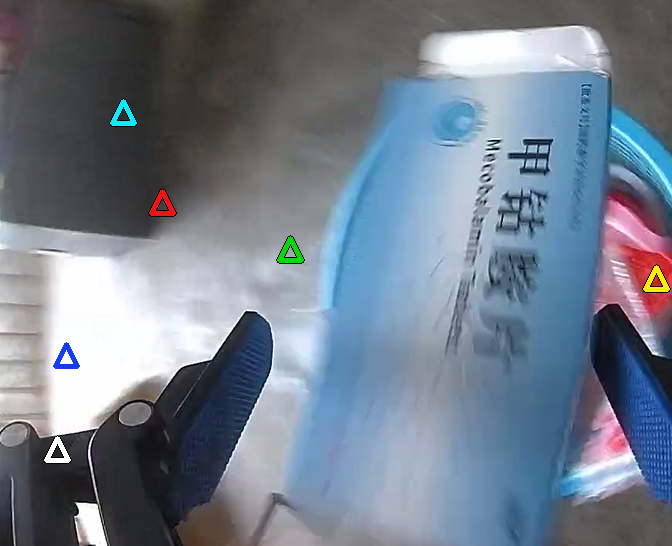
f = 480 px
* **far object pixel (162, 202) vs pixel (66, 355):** pixel (66, 355)
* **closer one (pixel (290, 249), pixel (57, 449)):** pixel (57, 449)
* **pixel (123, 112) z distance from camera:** 40.0 inches
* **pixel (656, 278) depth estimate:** 8.0 inches
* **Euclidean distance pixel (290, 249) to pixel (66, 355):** 64.1 inches
